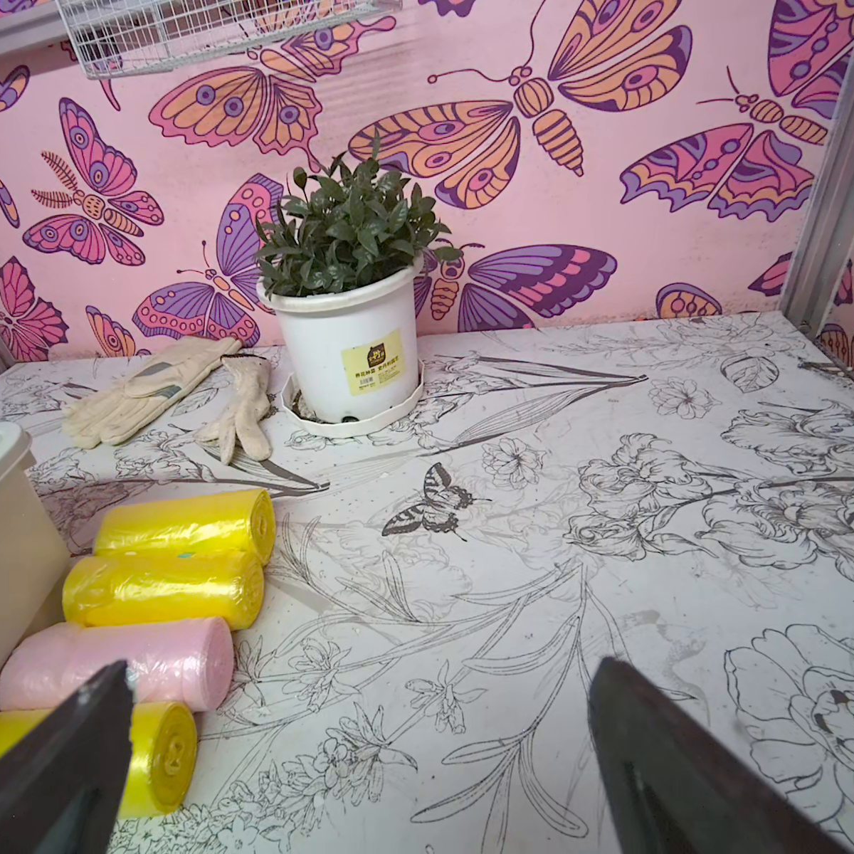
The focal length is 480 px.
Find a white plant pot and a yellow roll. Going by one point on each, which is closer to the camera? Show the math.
White plant pot: pixel (347, 333), depth ≈ 44.2 cm
Yellow roll: pixel (210, 523), depth ≈ 36.1 cm
Comparison: 36.1 < 44.2
Closer: yellow roll
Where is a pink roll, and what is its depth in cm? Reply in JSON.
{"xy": [181, 656], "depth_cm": 28.3}
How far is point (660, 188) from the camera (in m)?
0.536
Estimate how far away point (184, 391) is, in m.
0.623
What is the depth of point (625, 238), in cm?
57.1
